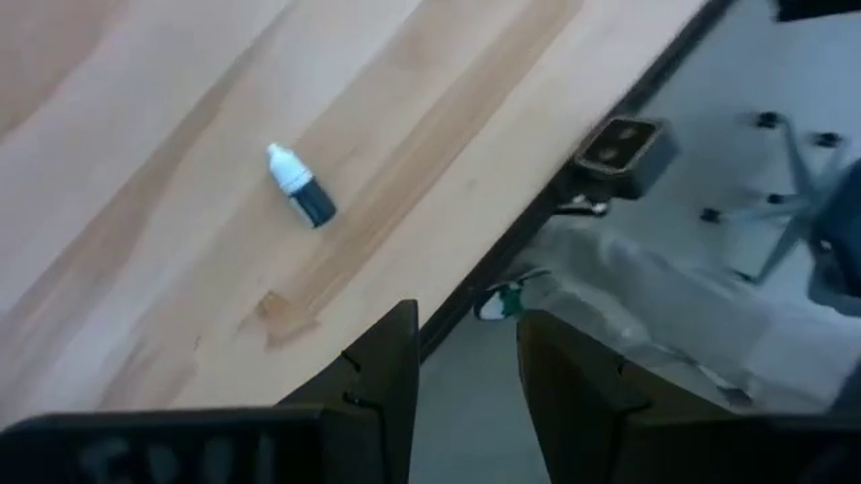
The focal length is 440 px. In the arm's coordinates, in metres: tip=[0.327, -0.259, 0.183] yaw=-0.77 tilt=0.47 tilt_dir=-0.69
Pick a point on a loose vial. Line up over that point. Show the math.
Loose vial: at (302, 188)
Where the gripper would land: (329, 206)
Gap right in the image: about -0.014 m
Gap up in the image: about 0.012 m
Image right, in the arm's axes = (cos(yaw), sin(yaw)) = (cos(-0.77), sin(-0.77)) = (0.718, -0.696)
Image up, in the arm's axes = (-sin(yaw), cos(yaw)) = (0.696, 0.718)
Move = gap right * image right + gap up * image up = -0.014 * (0.718, -0.696) + 0.012 * (0.696, 0.718) = (-0.002, 0.018) m
Target = tip + move = (0.327, -0.259) + (-0.002, 0.018) = (0.325, -0.241) m
Length of the move = sqrt((-0.002)^2 + 0.018^2) = 0.018 m
Lined up before moving (within 0.02 m)? 0.018 < 0.02, so yes
